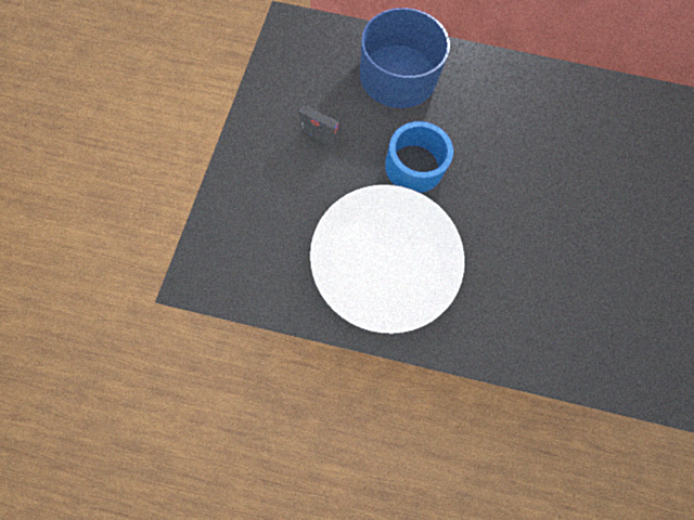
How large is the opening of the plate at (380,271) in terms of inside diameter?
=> 21 cm.
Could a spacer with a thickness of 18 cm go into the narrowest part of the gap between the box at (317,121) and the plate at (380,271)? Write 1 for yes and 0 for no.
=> 0
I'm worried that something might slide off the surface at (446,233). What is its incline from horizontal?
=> 43 degrees.
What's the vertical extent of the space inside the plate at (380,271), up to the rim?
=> 2 cm.
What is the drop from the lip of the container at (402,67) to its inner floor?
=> 6 cm.
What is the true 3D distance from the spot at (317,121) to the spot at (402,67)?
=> 21 cm.
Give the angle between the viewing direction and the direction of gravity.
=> 16 degrees.
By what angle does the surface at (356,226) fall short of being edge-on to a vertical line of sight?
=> 90 degrees.
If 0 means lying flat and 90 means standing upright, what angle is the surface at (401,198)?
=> 43 degrees.
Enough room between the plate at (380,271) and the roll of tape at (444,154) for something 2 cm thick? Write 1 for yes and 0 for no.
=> 0
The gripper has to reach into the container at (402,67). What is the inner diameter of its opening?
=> 13 cm.
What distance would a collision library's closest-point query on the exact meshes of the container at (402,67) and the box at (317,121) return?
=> 10 cm.
